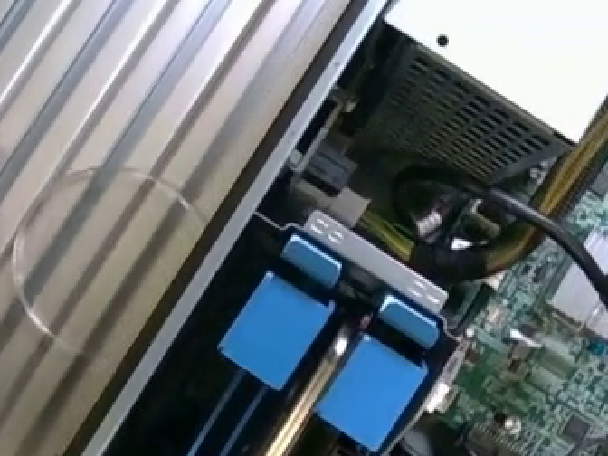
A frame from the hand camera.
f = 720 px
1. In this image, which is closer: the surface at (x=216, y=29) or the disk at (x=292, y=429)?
The nearer one is the disk at (x=292, y=429).
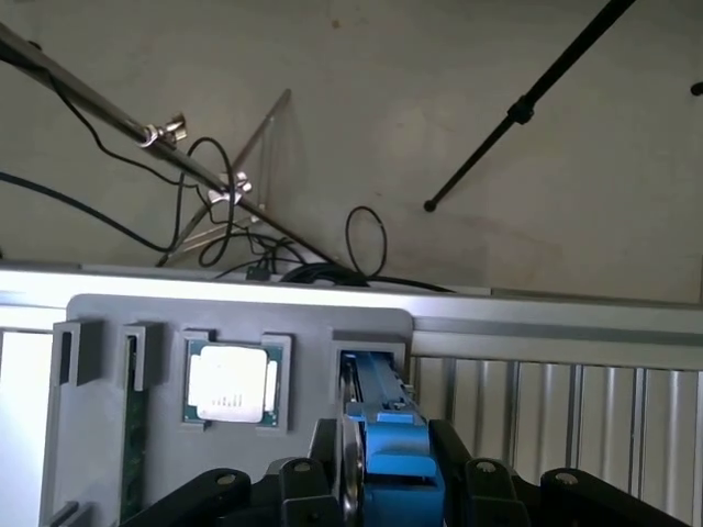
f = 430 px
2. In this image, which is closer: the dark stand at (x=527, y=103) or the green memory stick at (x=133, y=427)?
The nearer one is the green memory stick.
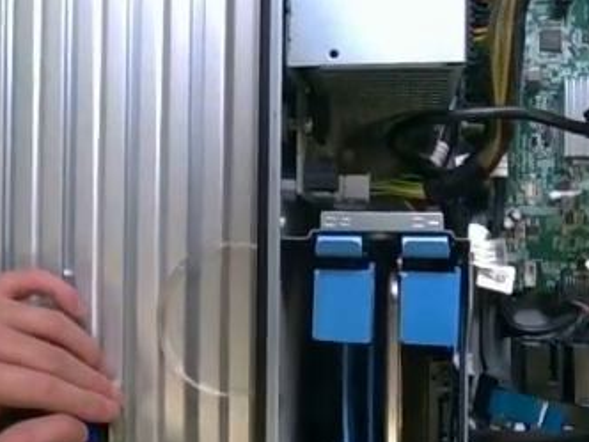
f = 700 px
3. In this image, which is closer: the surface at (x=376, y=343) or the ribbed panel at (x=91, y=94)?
The nearer one is the surface at (x=376, y=343).
